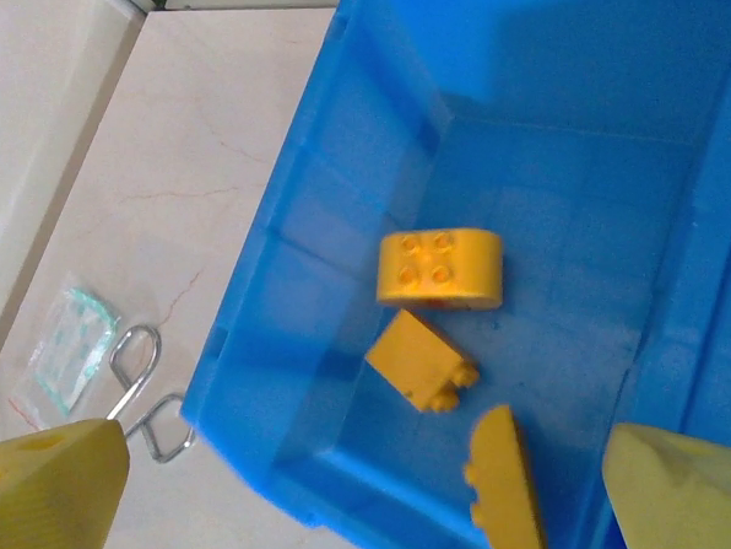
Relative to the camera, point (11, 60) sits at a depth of 42.5 centimeters.
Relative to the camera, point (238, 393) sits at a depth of 19.3 centimeters.
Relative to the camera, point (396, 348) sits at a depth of 23.2 centimeters.
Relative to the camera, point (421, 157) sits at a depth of 26.7 centimeters.
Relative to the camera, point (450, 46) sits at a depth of 22.2 centimeters.
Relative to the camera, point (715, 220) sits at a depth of 12.1 centimeters.
